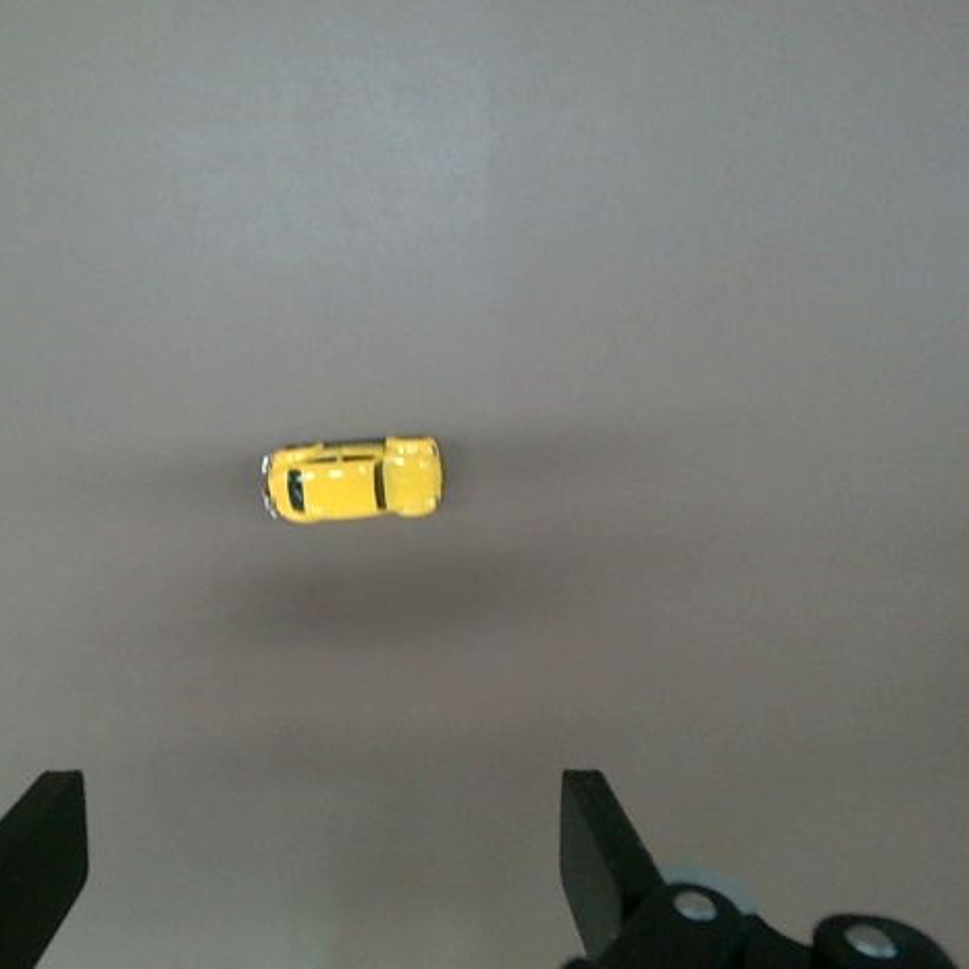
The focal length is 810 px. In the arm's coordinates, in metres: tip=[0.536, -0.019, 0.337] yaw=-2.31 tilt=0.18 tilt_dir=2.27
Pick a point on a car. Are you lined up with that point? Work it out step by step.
Car: pixel (352, 481)
Where the gripper would land: (372, 432)
Gap right in the image ≈ -0.011 m
Gap up in the image ≈ -0.022 m
Image right, in the arm's axes = (cos(yaw), sin(yaw)) = (cos(-2.31), sin(-2.31)) = (-0.674, -0.739)
Image up, in the arm's axes = (-sin(yaw), cos(yaw)) = (0.739, -0.674)
Move = gap right * image right + gap up * image up = -0.011 * (-0.674, -0.739) + (-0.022) * (0.739, -0.674) = (-0.009, 0.023) m
Target = tip + move = (0.536, -0.019) + (-0.009, 0.023) = (0.527, 0.004) m
Length of the move = sqrt((-0.009)^2 + 0.023^2) = 0.025 m
Lined up (within 0.02 m)? 0.025 >= 0.02, so no
